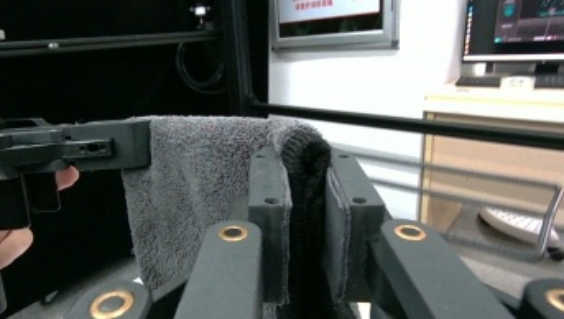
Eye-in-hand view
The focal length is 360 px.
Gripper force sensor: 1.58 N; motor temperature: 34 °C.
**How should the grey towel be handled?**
Hold it firmly at two spots and keep it clear of the rails so it doesn't snag.

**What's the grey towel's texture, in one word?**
Fuzzy

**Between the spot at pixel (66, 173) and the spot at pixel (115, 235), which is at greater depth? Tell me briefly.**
Farther: the spot at pixel (115, 235)

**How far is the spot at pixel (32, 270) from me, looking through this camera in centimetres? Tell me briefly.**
It's about 124.6 cm away.

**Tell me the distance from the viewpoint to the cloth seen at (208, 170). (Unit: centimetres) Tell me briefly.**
14.2 cm or so.

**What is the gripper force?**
1.58 N

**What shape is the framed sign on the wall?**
The framed sign is rectangular.

